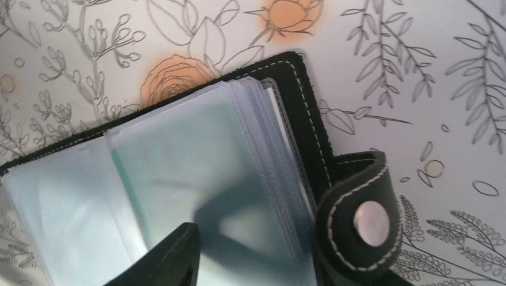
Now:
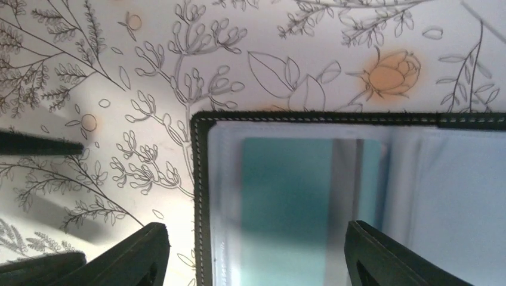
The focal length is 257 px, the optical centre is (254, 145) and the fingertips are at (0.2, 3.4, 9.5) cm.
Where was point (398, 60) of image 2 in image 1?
out of view
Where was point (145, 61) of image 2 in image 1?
[52, 15]
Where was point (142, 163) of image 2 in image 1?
[59, 123]
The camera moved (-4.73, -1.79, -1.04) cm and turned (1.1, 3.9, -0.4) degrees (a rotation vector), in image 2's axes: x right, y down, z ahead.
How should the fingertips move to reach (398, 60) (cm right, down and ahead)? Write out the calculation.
Match in image 1: out of view, so can't triangulate
Depth by eye ≈ 10.1 cm
Right of the camera ≈ 5.8 cm
Down from the camera ≈ -3.4 cm
From the fingertips = (right, down, depth) - fingertips = (5.8, -3.4, 10.1) - (0.2, 3.4, 9.5) = (5.6, -6.8, 0.6) cm
Between the fingers? no
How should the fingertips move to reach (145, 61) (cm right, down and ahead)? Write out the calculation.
Match in image 1: (52, 15)
Lens distortion: small
With the camera's turn undone = (52, 15) rotated by (-1.1, -3.9, 0.4) degrees = (25, 12)
Disparity in x = 25 - 145 = -120 px
Pixels from centre = 25 - 254 = -229 px
Depth = (focal length × move right - pixels from centre × move ahead) / disparity = (257 × (-4.73) - (-229) × (-1.04)) / (-120) = (-1215.61 - 238.16) / (-120) = -1453.77 / (-120) = 12.1 cm
Right of the camera = (x - centre x) × depth / focal length = (145 - 254) × 12.1 / 257 = -5.1 cm
Down from the camera = (y - centre y) × depth / focal length = (61 - 145) × 12.1 / 257 = -4.0 cm
From the fingertips = (right, down, depth) - fingertips = (-5.1, -4.0, 12.1) - (0.2, 3.4, 9.5) = (-5.3, -7.4, 2.6) cm
Between the fingers? no
